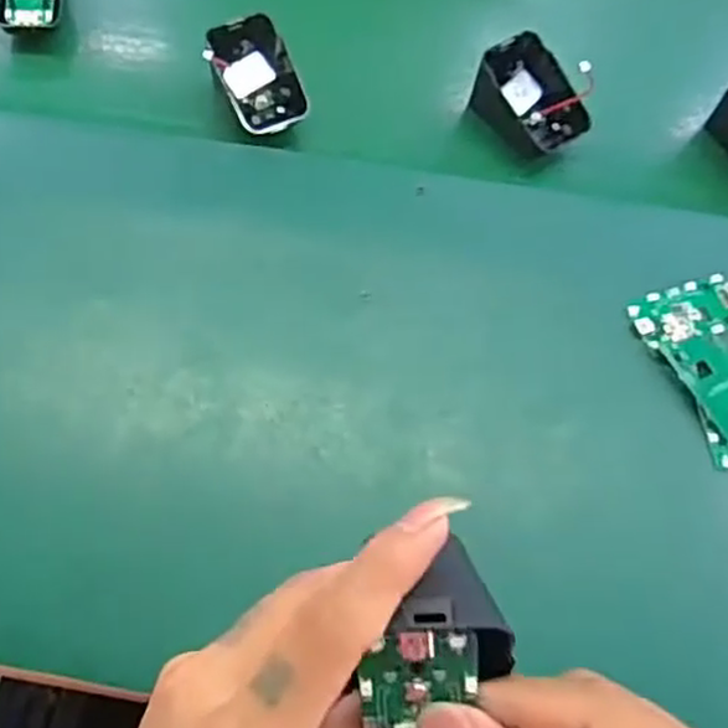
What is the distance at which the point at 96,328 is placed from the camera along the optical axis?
0.41 meters

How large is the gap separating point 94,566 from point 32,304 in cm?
14.0

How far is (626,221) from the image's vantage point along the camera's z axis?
1.631 feet

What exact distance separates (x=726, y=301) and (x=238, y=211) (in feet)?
0.85

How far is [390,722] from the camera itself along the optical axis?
234 millimetres

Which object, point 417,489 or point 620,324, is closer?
point 417,489

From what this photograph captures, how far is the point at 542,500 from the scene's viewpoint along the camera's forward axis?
42.4 centimetres

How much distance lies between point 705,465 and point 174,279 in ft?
0.91

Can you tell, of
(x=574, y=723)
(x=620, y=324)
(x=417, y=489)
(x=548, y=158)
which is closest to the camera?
(x=574, y=723)

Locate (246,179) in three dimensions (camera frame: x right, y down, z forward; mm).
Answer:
(-67, -104, 458)

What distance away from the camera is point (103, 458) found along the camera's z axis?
1.260 ft

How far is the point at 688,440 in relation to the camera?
1.449ft

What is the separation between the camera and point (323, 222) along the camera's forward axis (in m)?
0.45

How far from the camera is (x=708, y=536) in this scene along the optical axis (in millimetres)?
430

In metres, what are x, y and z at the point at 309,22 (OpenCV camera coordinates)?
(-0.060, -0.360, 0.869)

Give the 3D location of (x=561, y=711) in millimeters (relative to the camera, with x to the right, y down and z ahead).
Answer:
(49, 89, 227)

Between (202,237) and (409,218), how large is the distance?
113 millimetres

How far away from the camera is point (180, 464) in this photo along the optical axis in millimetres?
388

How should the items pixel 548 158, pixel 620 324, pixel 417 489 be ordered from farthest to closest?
pixel 548 158
pixel 620 324
pixel 417 489

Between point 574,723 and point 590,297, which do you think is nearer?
point 574,723

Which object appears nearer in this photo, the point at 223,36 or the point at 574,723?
the point at 574,723

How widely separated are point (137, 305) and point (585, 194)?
0.27 metres

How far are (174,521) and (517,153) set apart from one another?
0.966ft
